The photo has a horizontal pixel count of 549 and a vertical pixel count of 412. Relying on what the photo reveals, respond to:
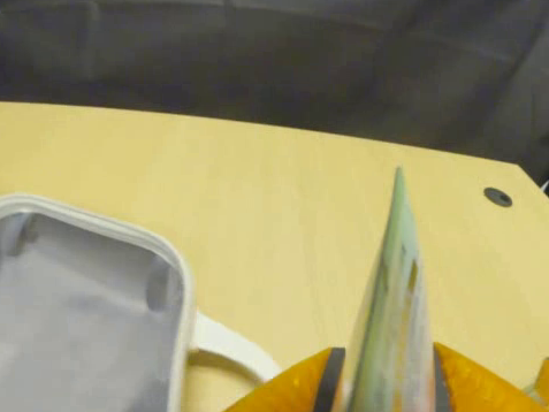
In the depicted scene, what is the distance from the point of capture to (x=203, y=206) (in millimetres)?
472

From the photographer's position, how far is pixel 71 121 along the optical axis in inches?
23.95

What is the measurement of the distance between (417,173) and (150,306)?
0.512 metres

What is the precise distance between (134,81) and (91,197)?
1.681 ft

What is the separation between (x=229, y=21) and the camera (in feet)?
2.451

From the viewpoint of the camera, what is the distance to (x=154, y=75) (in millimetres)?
820

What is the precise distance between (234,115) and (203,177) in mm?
413

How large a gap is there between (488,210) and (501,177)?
0.179 m

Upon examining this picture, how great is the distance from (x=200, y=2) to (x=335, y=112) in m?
0.454

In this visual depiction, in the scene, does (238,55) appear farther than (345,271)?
Yes

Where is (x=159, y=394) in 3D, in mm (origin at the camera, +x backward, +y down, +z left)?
(-259, 171, 107)

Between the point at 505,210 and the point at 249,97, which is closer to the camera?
the point at 505,210

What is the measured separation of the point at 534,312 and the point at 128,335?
0.459m

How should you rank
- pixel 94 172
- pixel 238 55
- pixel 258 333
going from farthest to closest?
1. pixel 238 55
2. pixel 94 172
3. pixel 258 333

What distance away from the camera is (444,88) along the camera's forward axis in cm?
80.9

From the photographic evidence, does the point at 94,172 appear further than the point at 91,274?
Yes

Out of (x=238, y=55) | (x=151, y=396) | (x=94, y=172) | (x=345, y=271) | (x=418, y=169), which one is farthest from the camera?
(x=238, y=55)

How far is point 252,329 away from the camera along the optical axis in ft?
1.067

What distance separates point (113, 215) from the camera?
0.429 meters

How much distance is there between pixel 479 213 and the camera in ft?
1.769

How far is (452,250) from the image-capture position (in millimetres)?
453

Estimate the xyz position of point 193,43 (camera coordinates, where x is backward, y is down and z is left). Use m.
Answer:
(-0.778, -0.419, 0.213)

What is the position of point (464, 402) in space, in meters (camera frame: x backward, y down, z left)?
(-0.081, 0.065, -0.049)
